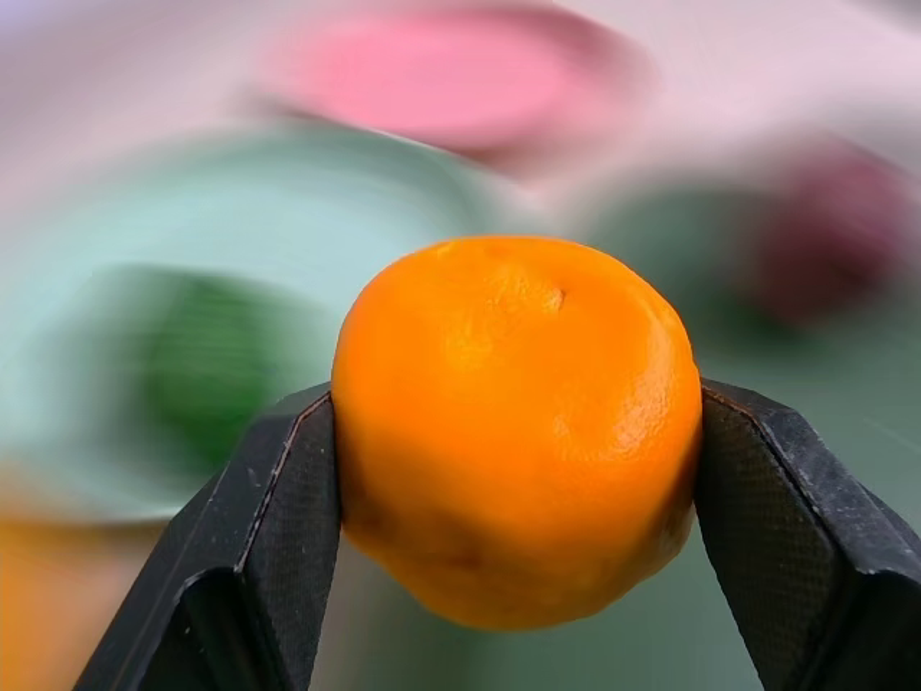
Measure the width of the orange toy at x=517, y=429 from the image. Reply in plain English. Something like 5.5 cm.
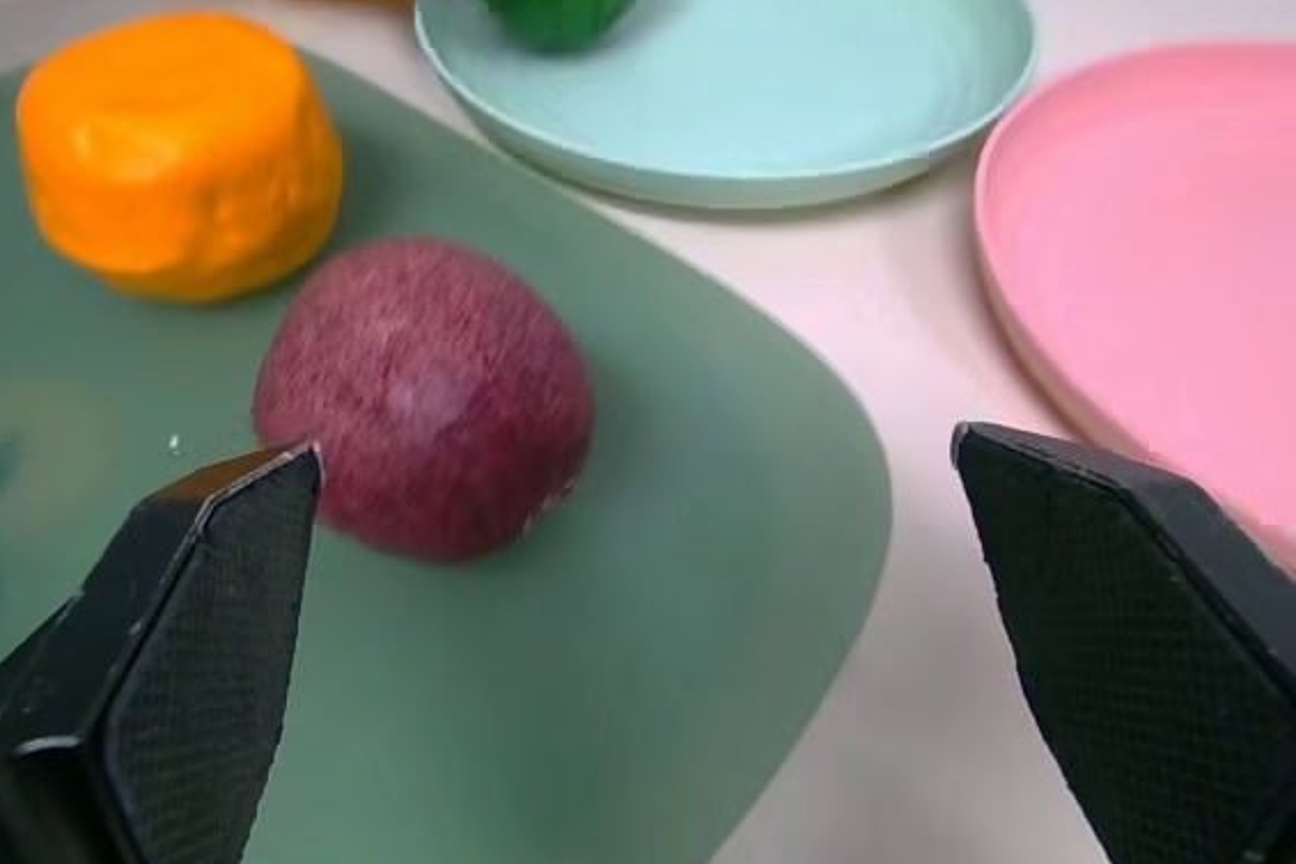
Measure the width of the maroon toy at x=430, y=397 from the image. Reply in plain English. Something like 6.0 cm.
